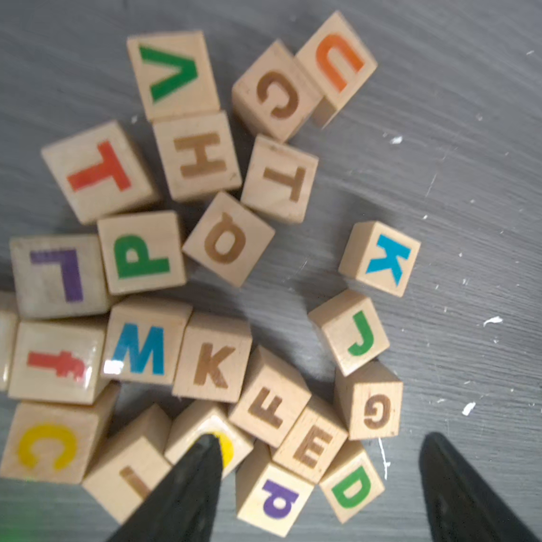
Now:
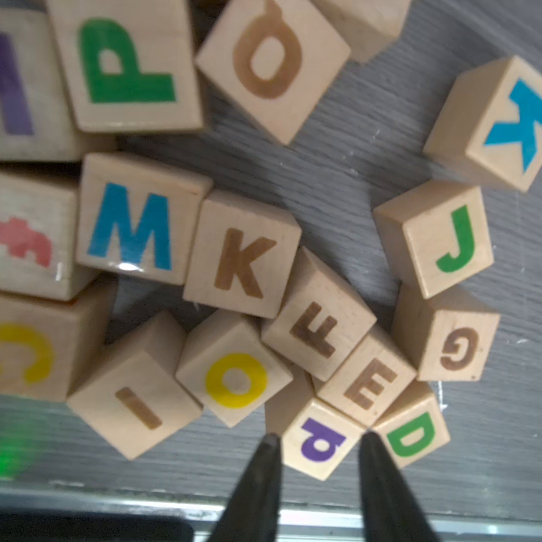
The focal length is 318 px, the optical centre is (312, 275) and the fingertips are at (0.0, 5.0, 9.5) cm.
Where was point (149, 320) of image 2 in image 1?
[143, 413]
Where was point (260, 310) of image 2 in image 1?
[226, 397]
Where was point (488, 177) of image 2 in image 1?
[374, 290]
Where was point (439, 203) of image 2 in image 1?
[344, 310]
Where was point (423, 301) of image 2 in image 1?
[345, 378]
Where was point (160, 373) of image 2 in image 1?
[153, 453]
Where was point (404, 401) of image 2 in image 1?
[341, 458]
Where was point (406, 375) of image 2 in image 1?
[340, 436]
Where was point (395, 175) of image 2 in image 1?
[321, 288]
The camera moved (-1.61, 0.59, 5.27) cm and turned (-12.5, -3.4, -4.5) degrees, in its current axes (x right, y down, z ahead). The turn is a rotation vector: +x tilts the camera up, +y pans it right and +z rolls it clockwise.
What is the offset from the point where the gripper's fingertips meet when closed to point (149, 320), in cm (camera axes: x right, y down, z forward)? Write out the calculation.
Match in image 1: (143, 413)
Lens distortion: small
Corrected for the turn = (143, 413) rotated by (12.5, 3.4, 4.5) degrees = (169, 323)
Shift in x = 169 − 149 = 20 px
Pixels from centre = 169 − 312 = -143 px
Depth = (focal length × move right − pixels from centre × move ahead) ÷ shift = (318 × (-1.61) − (-143) × 5.27) ÷ 20 = (-511.98 − (-753.61)) ÷ 20 = 241.63 ÷ 20 = 12.1 cm
Right of the camera = (x − centre x) × depth ÷ focal length = (149 − 312) × 12.1 ÷ 318 = -6.2 cm
Down from the camera = (y − centre y) × depth ÷ focal length = (320 − 275) × 12.1 ÷ 318 = 1.7 cm
Offset = (right, down, depth) − fingertips = (-6.2, 1.7, 12.1) − (0.0, 5.0, 9.5) = (-6.2, -3.3, 2.6) cm
If I closed now, would that point be between the fingertips? no
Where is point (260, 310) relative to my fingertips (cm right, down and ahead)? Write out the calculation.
Match in image 1: (226, 397)
Lens distortion: small
Corrected for the turn = (226, 397) rotated by (12.5, 3.4, 4.5) degrees = (244, 316)
Shift in x = 244 − 260 = -16 px
Pixels from centre = 244 − 312 = -68 px
Depth = (focal length × move right − pixels from centre × move ahead) ÷ shift = (318 × (-1.61) − (-68) × 5.27) ÷ (-16) = (-511.98 − (-358.36)) ÷ (-16) = -153.62 ÷ (-16) = 9.6 cm
Right of the camera = (x − centre x) × depth ÷ focal length = (260 − 312) × 9.6 ÷ 318 = -1.6 cm
Down from the camera = (y − centre y) × depth ÷ focal length = (310 − 275) × 9.6 ÷ 318 = 1.1 cm
Offset = (right, down, depth) − fingertips = (-1.6, 1.1, 9.6) − (0.0, 5.0, 9.5) = (-1.6, -3.9, 0.1) cm
If I closed now, would that point be between the fingertips? no
